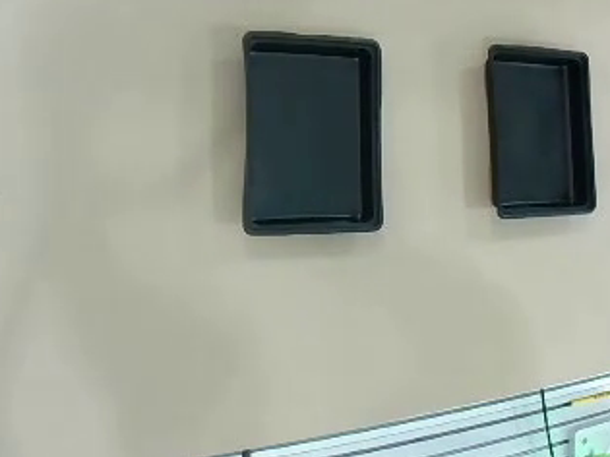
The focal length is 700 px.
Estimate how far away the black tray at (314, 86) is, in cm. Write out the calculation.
True span: about 13.0 cm
Edge pixels: (246, 132), (378, 132)
Span in the image = 378 - 246 = 132 px
Distance = focal length * true span / span in the image = 700 * 13.0 / 132 = 68.9 cm
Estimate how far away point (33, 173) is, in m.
0.575
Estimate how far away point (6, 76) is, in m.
0.555
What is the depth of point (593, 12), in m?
0.806
